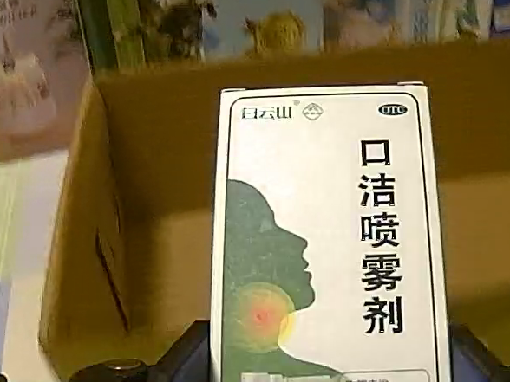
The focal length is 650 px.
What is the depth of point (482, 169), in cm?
50.9
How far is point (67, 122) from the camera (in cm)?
52.9
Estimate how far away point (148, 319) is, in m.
0.41
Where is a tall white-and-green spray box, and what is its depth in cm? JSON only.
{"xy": [328, 285], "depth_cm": 14.2}
